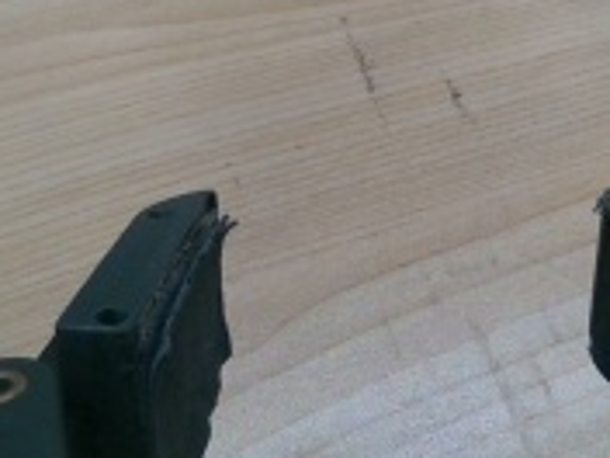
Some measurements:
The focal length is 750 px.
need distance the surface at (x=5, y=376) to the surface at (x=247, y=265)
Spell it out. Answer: Seven inches
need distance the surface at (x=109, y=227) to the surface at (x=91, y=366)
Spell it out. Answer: Seven inches
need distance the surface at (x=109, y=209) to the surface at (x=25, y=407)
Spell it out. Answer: Eight inches
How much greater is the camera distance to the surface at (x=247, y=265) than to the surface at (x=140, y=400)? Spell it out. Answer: Seven inches
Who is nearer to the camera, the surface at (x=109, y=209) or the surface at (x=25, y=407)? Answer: The surface at (x=25, y=407)
